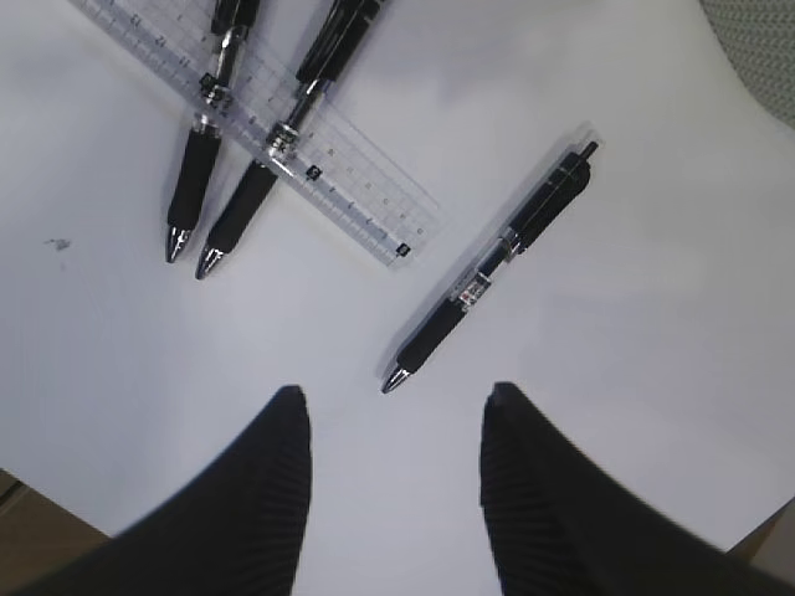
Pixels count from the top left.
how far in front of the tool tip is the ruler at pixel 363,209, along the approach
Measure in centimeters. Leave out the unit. 14.8
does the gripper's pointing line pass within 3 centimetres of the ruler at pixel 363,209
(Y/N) Y
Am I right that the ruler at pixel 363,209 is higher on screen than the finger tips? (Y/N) Y
